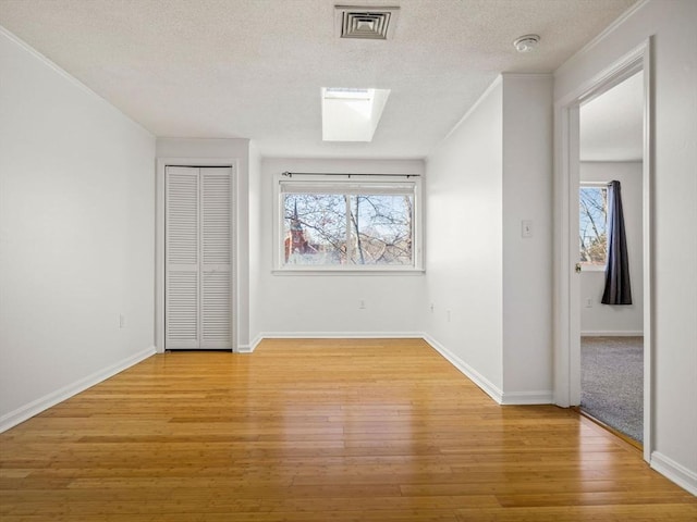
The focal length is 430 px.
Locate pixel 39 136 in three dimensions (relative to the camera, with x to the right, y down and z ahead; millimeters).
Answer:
(-2076, -838, 2887)

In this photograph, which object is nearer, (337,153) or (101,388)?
(101,388)

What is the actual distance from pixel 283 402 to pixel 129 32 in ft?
8.42

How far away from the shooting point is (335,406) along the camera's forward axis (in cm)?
299

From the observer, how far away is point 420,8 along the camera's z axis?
7.46 ft

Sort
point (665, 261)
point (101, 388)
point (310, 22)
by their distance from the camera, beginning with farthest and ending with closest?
1. point (101, 388)
2. point (310, 22)
3. point (665, 261)

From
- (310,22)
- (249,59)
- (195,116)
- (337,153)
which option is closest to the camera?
(310,22)

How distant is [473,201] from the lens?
3783 millimetres

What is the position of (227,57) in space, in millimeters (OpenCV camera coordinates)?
(-797, -1341, 2818)

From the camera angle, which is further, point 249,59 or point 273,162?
point 273,162

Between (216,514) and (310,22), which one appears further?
(310,22)

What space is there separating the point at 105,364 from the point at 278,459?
2.30 metres

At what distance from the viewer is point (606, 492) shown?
188 centimetres

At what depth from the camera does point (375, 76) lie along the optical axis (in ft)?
10.3

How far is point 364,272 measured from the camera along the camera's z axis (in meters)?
5.73

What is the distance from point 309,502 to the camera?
180 cm

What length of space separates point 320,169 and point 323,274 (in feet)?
4.61

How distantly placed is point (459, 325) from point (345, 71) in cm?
254

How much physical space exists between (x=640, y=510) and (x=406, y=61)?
273 cm

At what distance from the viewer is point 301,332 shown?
5.66 meters

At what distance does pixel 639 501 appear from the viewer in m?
1.80

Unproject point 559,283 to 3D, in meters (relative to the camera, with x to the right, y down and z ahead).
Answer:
(1.48, 0.16, 3.02)

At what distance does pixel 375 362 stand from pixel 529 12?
125 inches
